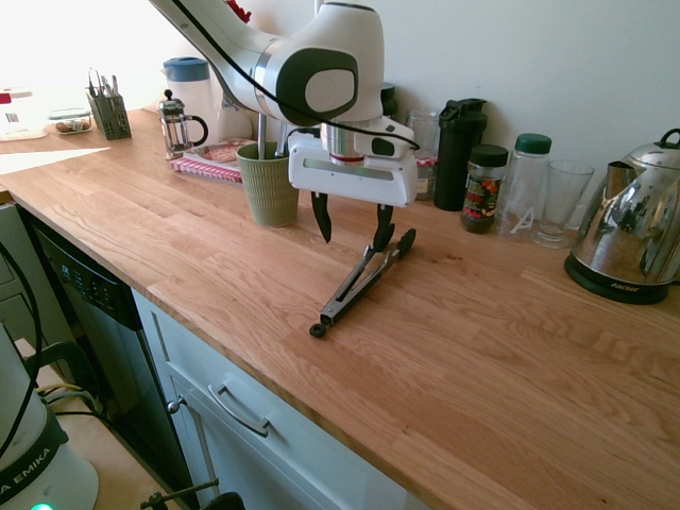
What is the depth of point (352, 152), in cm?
56.9
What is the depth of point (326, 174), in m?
0.63
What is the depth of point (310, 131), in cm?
61.9
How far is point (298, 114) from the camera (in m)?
0.48
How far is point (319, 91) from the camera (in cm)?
47.1
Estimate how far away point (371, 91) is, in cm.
53.7
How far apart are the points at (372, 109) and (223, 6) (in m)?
0.21
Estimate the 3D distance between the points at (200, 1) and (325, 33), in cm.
14.1
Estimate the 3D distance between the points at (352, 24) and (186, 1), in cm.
18.3
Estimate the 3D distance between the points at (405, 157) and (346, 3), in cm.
19.7
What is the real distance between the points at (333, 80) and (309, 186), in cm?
20.5
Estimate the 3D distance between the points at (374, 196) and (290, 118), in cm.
18.5
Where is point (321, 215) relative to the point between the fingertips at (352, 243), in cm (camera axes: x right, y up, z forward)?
-5.1, 4.6, -1.9
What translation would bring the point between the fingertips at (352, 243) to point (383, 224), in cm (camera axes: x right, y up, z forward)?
4.6, 2.8, -5.7
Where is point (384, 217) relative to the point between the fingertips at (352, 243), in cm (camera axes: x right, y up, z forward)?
4.7, 3.9, -6.5
